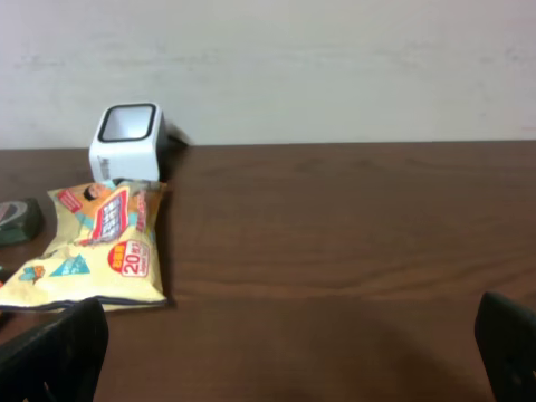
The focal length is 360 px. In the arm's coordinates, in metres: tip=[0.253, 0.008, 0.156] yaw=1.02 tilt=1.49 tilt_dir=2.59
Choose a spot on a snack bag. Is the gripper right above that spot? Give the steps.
Snack bag: pixel (96, 262)
Where the gripper would land: below the image
Gap right in the image ≈ -0.164 m
Gap up in the image ≈ 0.169 m
Image right, in the arm's axes = (cos(yaw), sin(yaw)) = (cos(1.02), sin(1.02)) = (0.523, 0.852)
Image up, in the arm's axes = (-sin(yaw), cos(yaw)) = (-0.852, 0.523)
Move = gap right * image right + gap up * image up = -0.164 * (0.523, 0.852) + 0.169 * (-0.852, 0.523) = (-0.230, -0.051) m
New position = tip + move = (0.253, 0.008) + (-0.230, -0.051) = (0.023, -0.043) m
Distance to move = sqrt((-0.230)^2 + (-0.051)^2) = 0.236 m
Lined up (within 0.02 m)? 0.236 >= 0.02, so no
